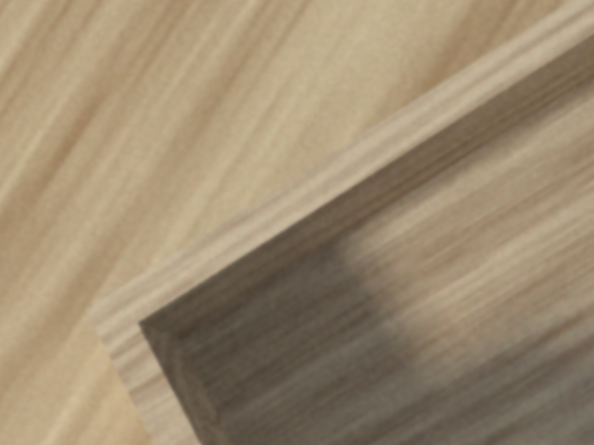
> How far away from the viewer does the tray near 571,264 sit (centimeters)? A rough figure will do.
13 cm
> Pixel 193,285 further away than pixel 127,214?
no
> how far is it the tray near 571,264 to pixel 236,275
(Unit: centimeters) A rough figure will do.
4 cm
